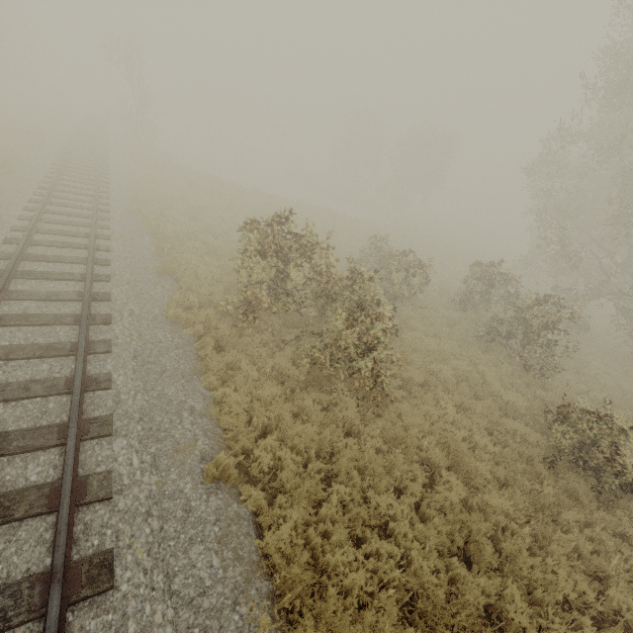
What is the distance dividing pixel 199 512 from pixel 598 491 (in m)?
8.51

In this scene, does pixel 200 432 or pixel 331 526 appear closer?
pixel 331 526

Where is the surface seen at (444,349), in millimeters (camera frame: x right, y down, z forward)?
(4335, 1121, 10711)

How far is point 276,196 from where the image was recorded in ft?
94.3

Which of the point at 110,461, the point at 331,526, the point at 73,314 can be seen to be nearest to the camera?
the point at 110,461

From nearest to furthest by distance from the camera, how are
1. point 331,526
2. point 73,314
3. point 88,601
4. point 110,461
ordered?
point 88,601
point 110,461
point 331,526
point 73,314

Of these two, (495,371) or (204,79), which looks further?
(204,79)

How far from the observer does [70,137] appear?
23469 millimetres

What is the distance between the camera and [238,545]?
4.30 metres

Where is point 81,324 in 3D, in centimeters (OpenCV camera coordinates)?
(-482, 17, 650)

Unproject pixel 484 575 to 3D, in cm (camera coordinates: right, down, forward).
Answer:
(271, 418, 511)

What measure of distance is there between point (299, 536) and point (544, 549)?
4.89 metres

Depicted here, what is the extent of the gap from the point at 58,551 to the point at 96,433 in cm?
169

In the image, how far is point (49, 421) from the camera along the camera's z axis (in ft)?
15.8

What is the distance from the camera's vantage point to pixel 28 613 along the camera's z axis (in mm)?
3084

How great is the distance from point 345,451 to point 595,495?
6.43m

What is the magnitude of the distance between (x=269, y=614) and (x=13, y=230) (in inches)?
468

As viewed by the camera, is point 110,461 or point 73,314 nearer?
point 110,461

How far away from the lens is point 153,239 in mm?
12555

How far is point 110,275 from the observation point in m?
8.75
